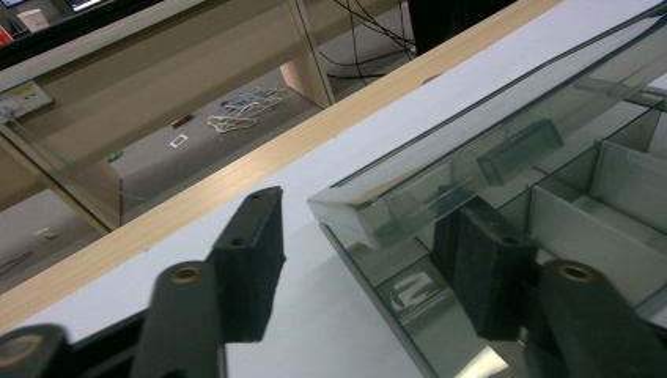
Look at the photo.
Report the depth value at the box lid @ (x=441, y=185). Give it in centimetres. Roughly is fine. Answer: 8 centimetres.
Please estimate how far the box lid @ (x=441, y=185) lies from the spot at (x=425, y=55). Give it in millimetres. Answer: 431 millimetres.
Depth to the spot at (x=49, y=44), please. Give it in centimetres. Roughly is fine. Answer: 80 centimetres.
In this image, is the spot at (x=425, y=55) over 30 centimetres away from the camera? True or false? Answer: True.
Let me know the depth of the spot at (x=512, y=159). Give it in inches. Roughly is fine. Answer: 3 inches.
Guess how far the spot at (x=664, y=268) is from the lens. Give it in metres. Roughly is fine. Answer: 0.13 metres.
